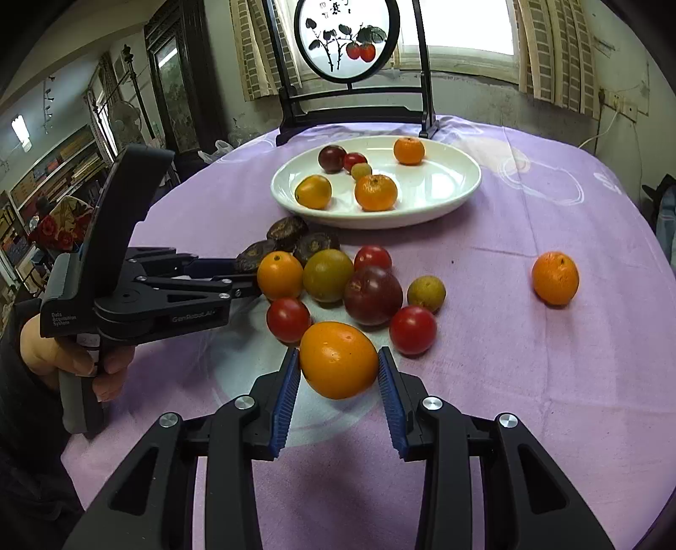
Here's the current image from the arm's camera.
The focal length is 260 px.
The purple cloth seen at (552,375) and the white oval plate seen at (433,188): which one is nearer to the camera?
The nearer one is the purple cloth.
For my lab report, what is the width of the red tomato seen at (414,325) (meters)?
Approximately 0.028 meters.
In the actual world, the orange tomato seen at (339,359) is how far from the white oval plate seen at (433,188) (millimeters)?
Estimated: 252 millimeters.
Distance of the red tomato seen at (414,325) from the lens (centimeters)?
Close to 14.4 centimeters.
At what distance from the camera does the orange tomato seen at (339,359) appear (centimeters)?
Somewhere near 10.6 centimeters.
